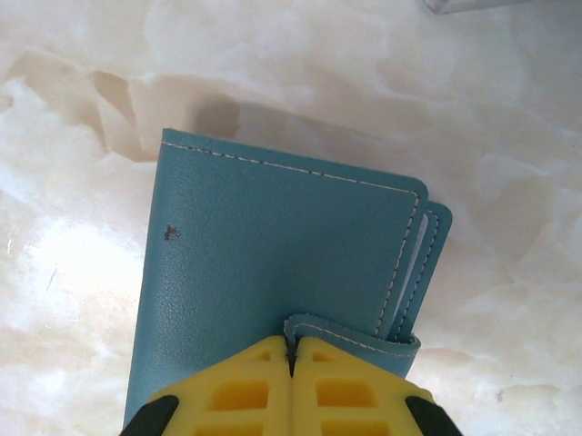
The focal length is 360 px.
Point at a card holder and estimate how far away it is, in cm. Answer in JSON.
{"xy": [271, 242], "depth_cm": 8.9}
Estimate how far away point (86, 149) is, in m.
0.099
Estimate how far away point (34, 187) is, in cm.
10.1
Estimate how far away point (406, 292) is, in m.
0.104
